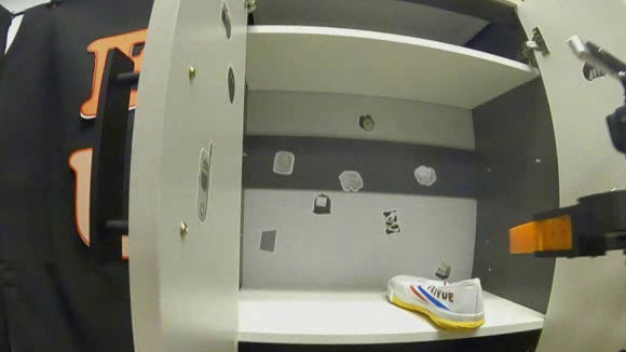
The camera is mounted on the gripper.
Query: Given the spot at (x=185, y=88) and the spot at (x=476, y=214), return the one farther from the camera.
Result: The spot at (x=476, y=214).
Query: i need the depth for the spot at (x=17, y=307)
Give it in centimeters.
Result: ~63.4 centimetres.
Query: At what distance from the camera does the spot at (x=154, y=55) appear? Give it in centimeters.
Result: ~14.9 centimetres.
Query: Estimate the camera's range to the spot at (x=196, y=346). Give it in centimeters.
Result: ~17.8 centimetres.
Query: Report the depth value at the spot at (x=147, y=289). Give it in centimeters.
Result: ~12.8 centimetres.
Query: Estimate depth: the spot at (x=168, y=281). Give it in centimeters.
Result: ~14.2 centimetres.
